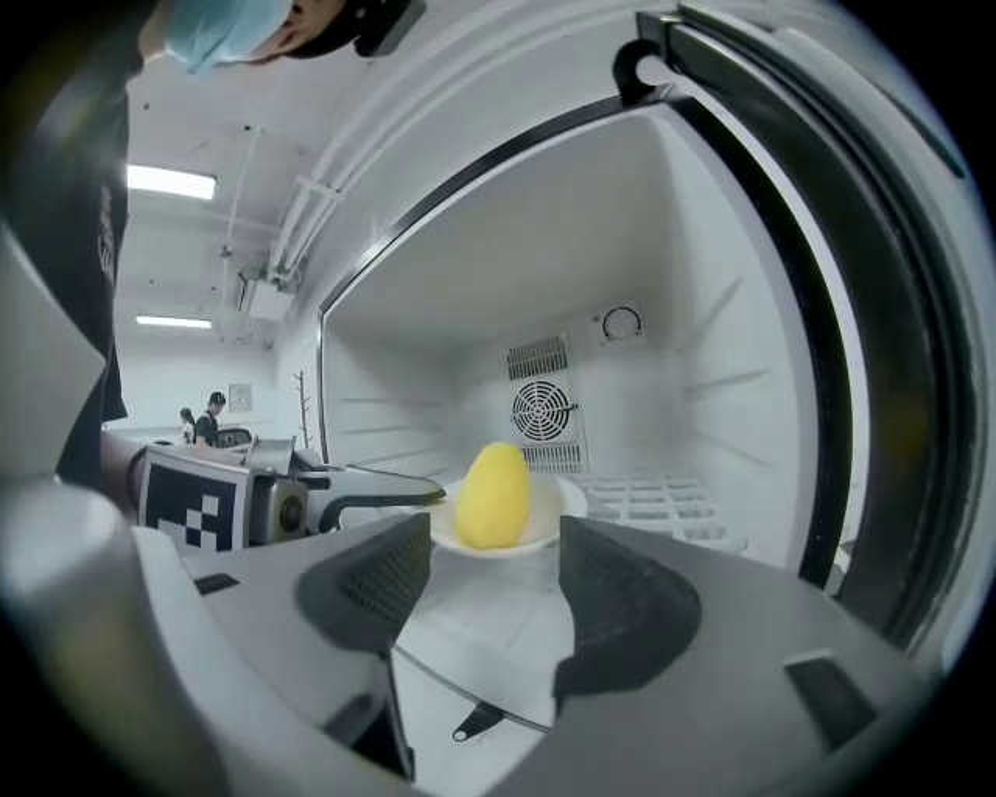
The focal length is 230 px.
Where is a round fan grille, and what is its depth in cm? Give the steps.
Location: (540, 411)
Edge pixels: (520, 389), (562, 431)
Size in pixels = sqrt((562 - 520)^2 + (431 - 389)^2) = 59 px
Real size: about 8.2 cm
Depth = focal length * real size / size in pixels = 230 * 8.2 / 59 = 32.0 cm
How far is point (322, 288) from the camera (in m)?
1.96
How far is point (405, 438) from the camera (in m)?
0.34
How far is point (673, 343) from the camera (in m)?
0.21
